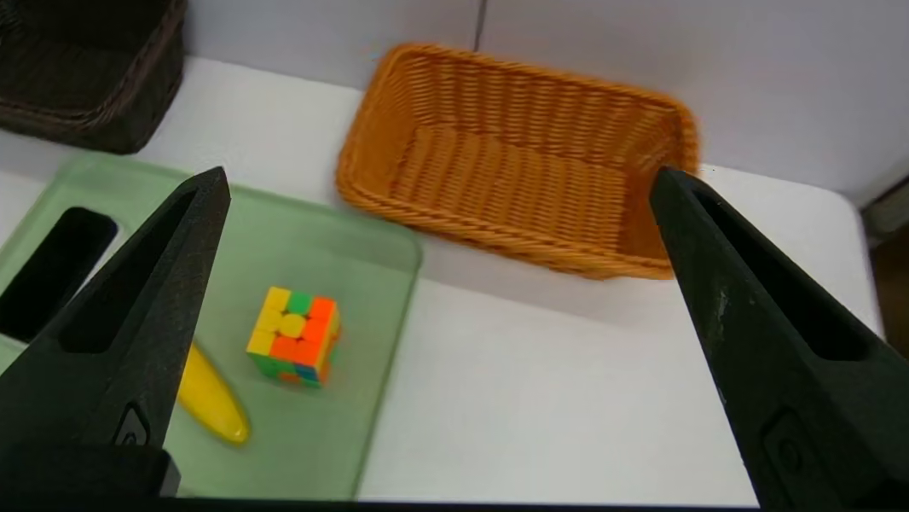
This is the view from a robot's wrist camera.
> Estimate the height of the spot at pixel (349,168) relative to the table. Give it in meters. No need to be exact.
0.09 m.
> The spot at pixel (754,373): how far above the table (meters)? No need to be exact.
0.39 m.
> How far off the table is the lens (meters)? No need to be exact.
0.47 m.
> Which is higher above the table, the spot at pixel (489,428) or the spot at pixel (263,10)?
The spot at pixel (263,10).
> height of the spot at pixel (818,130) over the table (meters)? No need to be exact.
0.08 m.
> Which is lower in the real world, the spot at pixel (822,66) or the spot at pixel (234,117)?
The spot at pixel (234,117).
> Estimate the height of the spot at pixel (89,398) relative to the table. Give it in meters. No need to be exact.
0.40 m.
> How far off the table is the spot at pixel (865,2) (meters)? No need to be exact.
0.21 m.
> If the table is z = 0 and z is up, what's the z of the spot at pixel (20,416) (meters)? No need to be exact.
0.40 m.
